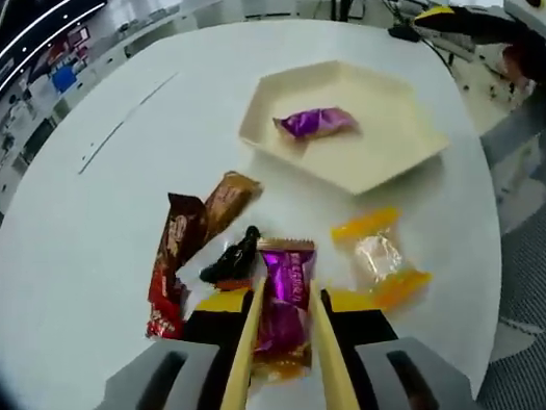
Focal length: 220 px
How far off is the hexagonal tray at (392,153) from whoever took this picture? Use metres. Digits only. 0.189
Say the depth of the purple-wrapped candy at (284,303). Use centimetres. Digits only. 12.8
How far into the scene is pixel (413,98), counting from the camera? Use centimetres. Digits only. 20.4
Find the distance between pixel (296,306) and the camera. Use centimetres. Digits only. 12.7
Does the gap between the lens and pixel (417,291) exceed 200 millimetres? No.
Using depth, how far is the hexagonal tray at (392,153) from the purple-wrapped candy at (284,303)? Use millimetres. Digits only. 169
